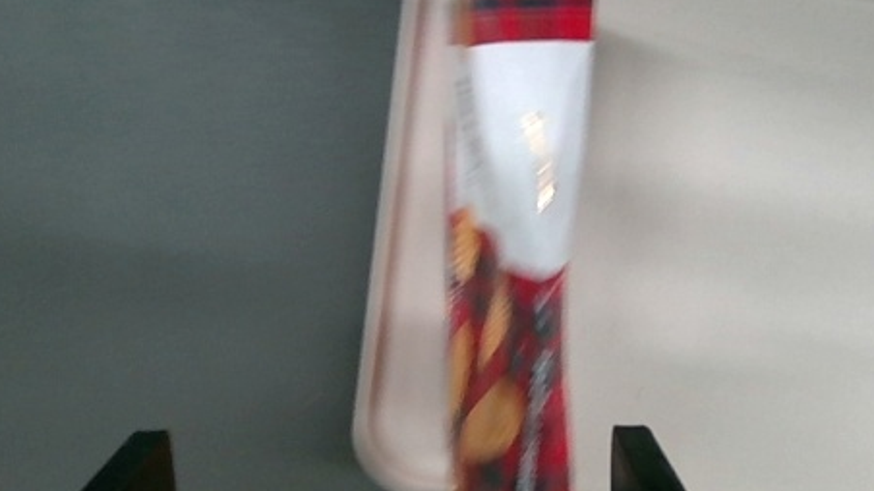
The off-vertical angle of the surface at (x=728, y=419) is 90°.
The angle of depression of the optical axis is 76°.
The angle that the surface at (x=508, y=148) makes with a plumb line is 66°.
